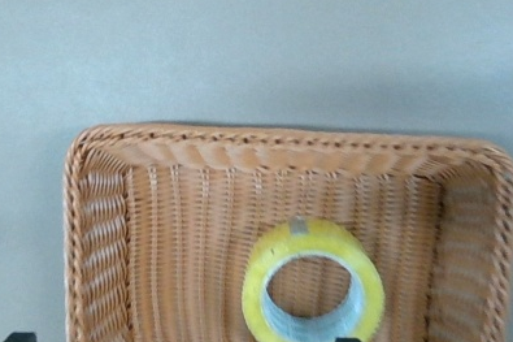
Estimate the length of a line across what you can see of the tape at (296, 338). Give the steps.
Real span ≈ 11.0 cm
Edges: (249, 327), (367, 257)
Span in pixels = √((367 - 249)² + (327 - 257)²) = 137 px
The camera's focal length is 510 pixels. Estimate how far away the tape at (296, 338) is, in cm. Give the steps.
Depth = focal length × real span / span in pixels = 510 × 11.0 / 137 = 40.9 cm
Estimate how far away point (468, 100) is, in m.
0.421
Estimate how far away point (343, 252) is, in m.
0.395
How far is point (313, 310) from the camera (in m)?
0.457
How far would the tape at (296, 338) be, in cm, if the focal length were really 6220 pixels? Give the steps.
Depth = focal length × real span / span in pixels = 6220 × 11.0 / 137 = 499.4 cm
